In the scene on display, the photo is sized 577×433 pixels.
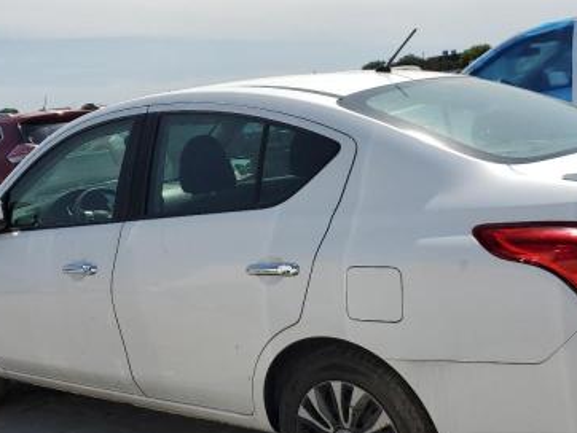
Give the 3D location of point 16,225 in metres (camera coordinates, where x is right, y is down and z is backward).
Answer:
(-1.39, 0.05, -4.61)

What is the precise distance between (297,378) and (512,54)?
5.51 metres

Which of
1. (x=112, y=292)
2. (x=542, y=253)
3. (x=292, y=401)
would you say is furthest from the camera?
(x=112, y=292)

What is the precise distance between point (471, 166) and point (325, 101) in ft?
2.42

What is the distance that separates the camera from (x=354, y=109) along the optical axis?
11.0ft

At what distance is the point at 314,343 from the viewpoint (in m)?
3.22

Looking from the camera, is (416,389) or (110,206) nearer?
(416,389)

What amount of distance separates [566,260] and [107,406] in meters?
3.24

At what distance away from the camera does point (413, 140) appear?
122 inches

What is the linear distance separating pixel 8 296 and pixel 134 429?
0.94m

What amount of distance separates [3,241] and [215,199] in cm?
155

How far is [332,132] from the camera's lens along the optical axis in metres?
3.29

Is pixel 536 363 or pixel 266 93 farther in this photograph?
pixel 266 93

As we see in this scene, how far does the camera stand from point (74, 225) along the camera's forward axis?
4272 mm

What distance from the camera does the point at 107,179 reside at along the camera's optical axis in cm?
419

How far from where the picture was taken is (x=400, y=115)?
11.0 ft

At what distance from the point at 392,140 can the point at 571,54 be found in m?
5.03

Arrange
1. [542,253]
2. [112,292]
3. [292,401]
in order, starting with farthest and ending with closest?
[112,292]
[292,401]
[542,253]

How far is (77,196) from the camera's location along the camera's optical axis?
14.4 ft

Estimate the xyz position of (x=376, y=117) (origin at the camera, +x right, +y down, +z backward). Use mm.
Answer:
(324, -363, -3294)

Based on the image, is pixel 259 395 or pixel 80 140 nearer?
pixel 259 395

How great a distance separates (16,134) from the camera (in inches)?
501

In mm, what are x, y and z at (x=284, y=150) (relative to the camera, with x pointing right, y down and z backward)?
(-15, -251, -3434)
